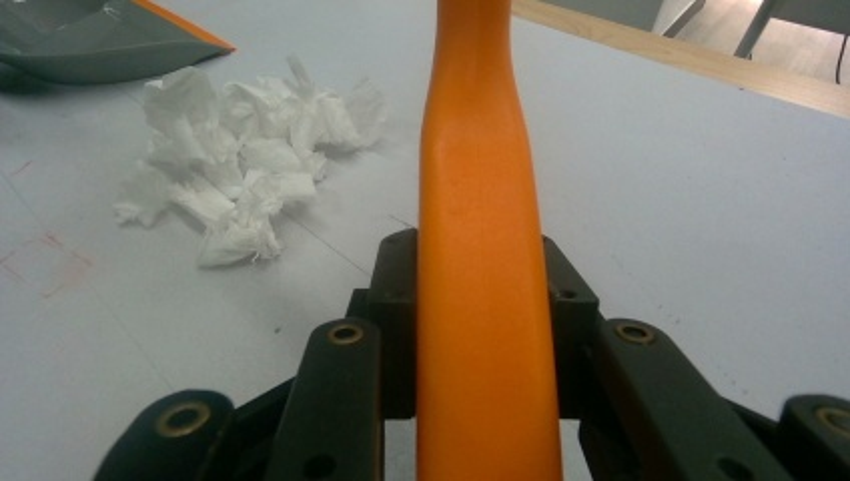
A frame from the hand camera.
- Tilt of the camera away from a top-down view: 41 deg
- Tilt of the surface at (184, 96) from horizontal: 79 deg
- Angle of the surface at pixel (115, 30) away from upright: 89 deg
